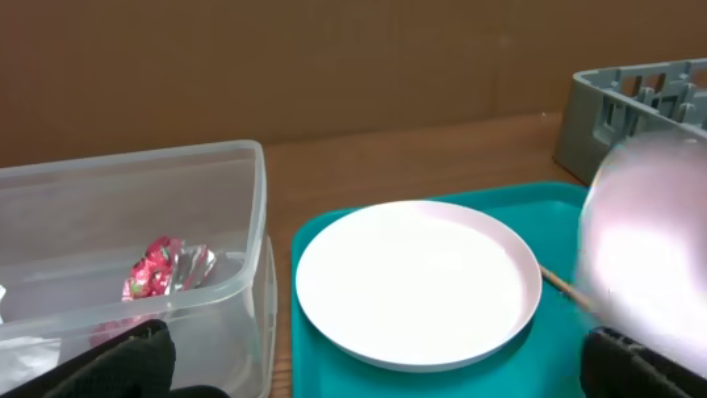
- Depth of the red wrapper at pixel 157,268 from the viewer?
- 34.1 centimetres.
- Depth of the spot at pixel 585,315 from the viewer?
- 29.5 centimetres.
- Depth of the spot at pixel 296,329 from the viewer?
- 29.7 centimetres.
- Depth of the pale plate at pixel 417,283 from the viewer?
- 33.7 centimetres.
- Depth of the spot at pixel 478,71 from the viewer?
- 59.8 centimetres.
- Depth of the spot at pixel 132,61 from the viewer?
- 53.9 centimetres.
